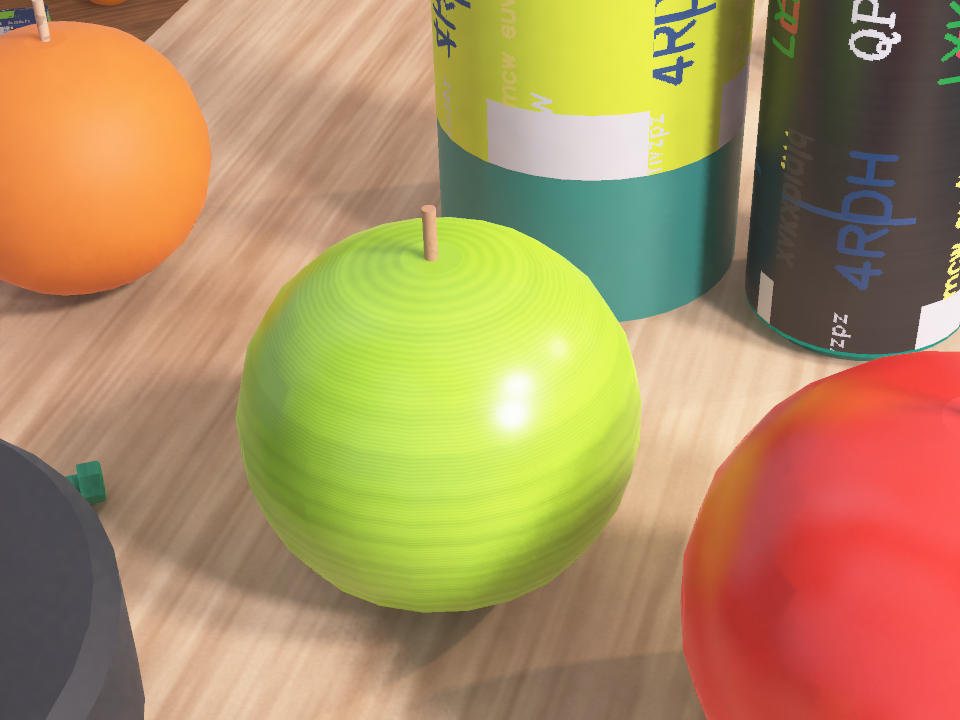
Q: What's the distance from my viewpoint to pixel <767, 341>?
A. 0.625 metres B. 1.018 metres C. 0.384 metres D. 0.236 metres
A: C
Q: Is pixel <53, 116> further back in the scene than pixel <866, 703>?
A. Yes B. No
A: A
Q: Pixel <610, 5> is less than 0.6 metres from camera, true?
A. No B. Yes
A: B
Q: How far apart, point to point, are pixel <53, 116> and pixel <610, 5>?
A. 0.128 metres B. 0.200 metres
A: A
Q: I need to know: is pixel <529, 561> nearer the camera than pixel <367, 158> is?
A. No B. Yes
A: B
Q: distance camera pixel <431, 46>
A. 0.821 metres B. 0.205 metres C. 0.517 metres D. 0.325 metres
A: C
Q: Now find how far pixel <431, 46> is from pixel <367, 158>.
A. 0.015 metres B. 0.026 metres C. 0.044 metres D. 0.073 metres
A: D
